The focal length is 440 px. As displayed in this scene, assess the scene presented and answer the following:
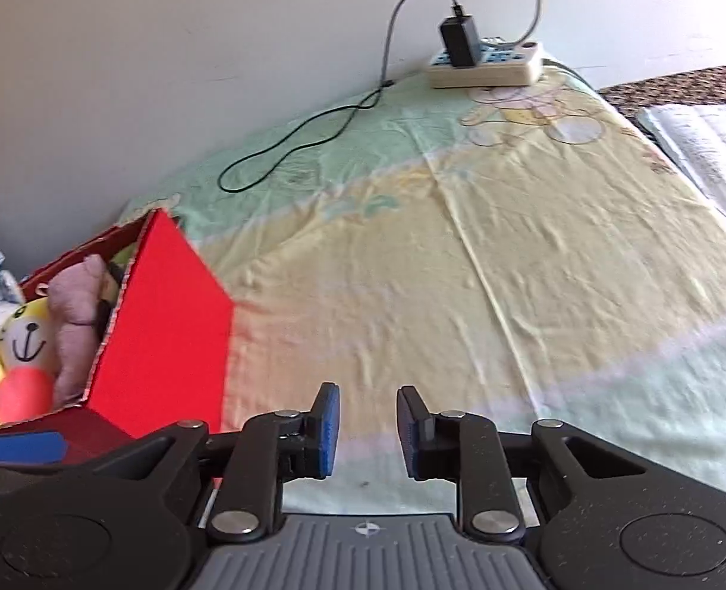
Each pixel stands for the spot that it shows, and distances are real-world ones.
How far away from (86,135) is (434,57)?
0.613m

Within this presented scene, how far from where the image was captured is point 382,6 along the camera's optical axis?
56.4 cm

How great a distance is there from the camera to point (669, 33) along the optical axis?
0.577 m

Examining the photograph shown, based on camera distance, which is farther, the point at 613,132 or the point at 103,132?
the point at 103,132

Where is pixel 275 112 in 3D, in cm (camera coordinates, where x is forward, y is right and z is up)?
(67.4, -14.3, 29.6)

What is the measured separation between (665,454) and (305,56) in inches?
26.33

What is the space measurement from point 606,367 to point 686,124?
53.0 cm

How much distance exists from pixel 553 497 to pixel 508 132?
1.499ft

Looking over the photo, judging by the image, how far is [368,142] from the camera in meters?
0.539

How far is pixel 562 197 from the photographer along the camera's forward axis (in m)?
0.359

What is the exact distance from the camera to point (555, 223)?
13.54 inches

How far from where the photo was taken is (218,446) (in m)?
0.087

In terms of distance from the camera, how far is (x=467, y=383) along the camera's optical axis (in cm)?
28.4

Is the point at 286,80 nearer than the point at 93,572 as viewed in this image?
No

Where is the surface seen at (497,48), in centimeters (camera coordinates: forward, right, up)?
(53.2, 18.7, 34.4)

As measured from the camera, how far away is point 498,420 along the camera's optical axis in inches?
10.15

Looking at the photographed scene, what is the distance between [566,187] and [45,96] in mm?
810

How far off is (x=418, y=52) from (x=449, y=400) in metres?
0.565

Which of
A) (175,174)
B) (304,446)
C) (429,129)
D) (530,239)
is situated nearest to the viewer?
(304,446)

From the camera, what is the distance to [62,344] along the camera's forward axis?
0.262 meters

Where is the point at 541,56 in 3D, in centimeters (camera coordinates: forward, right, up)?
(50.5, 24.1, 32.2)

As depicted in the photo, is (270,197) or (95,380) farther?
(270,197)

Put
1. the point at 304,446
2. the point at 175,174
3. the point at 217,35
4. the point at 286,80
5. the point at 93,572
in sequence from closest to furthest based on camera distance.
the point at 93,572 < the point at 304,446 < the point at 217,35 < the point at 286,80 < the point at 175,174
